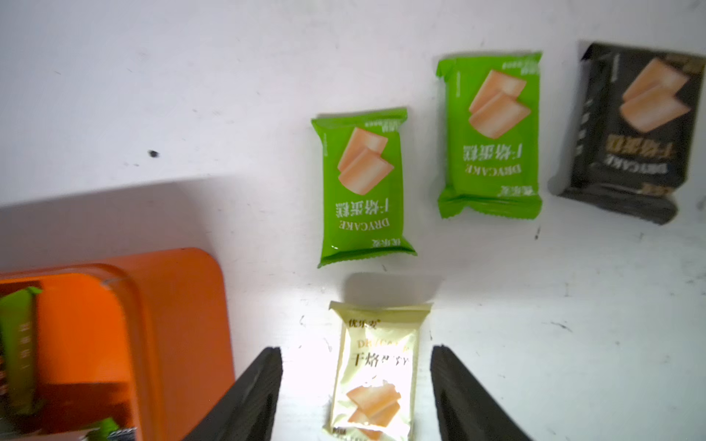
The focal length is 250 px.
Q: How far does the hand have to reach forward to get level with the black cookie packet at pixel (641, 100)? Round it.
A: Still 0.07 m.
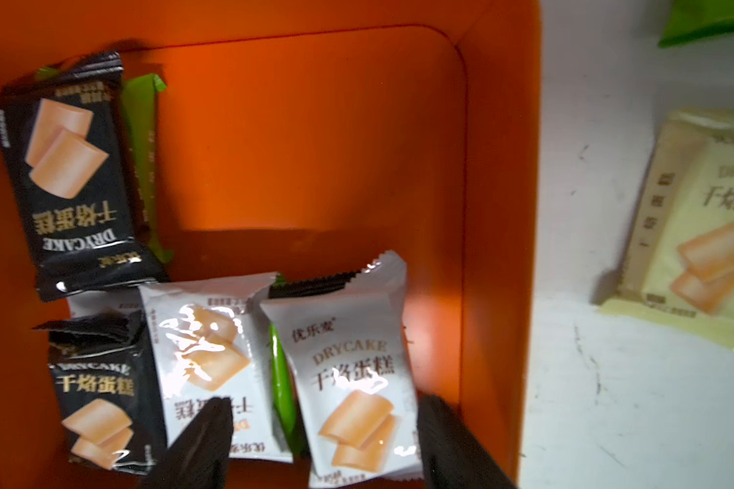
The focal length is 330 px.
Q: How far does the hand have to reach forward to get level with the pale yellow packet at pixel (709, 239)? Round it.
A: Still 0.04 m.
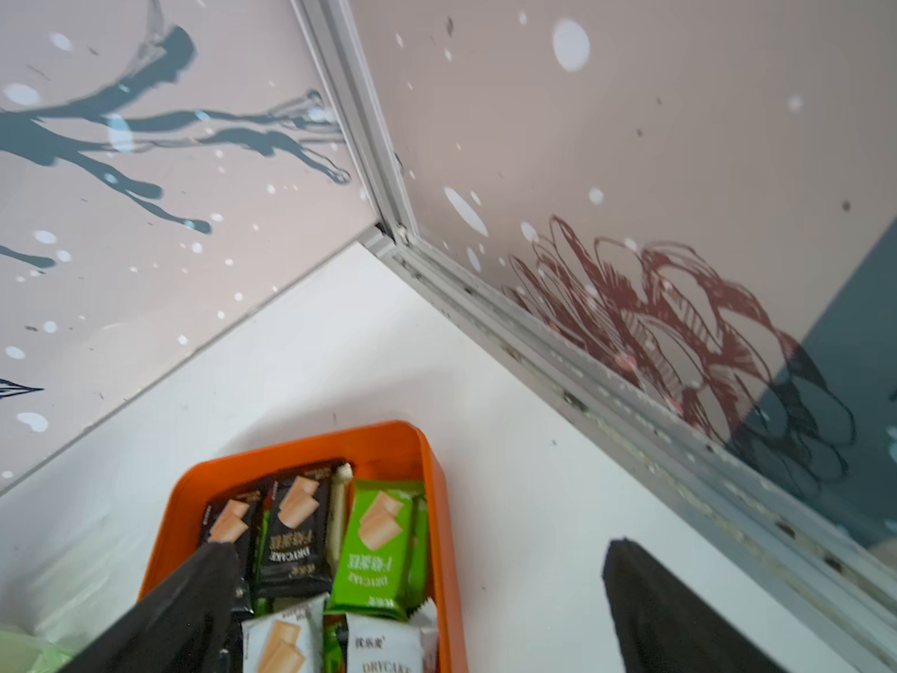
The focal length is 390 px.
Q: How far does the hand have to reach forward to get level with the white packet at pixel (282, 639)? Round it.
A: Still 0.07 m.
